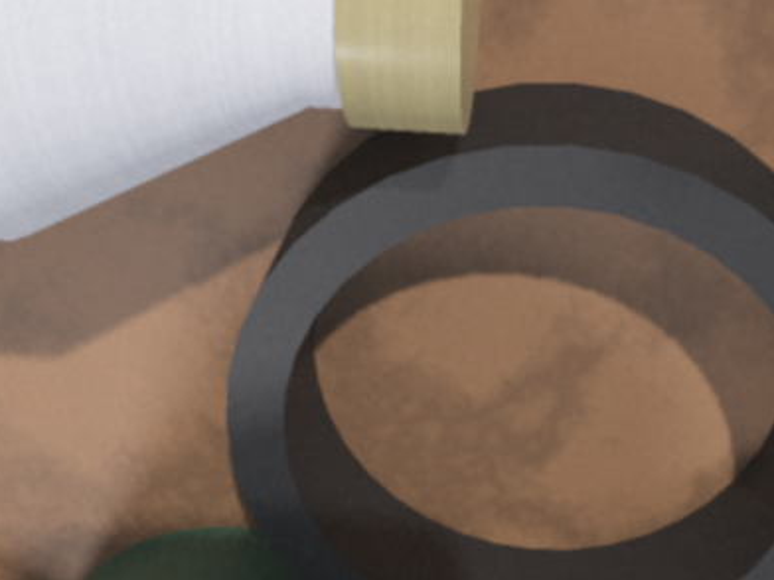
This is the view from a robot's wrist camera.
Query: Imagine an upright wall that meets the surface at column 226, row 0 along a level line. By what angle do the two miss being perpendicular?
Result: 28°
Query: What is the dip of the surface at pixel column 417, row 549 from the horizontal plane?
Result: 90°
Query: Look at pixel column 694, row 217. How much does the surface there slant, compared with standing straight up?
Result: 90°
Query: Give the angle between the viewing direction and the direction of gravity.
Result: 29°
